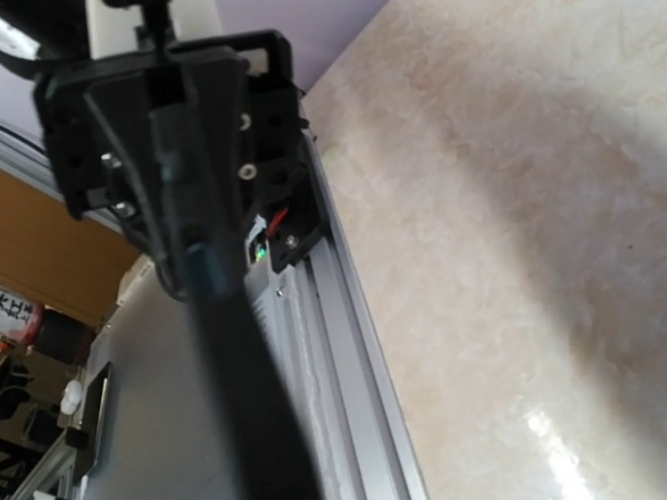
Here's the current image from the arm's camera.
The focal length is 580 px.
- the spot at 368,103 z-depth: 555 mm
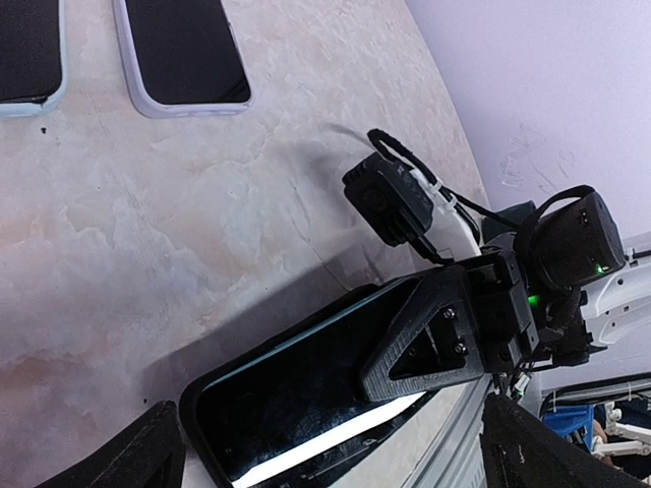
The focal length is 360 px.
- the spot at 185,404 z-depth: 123 mm
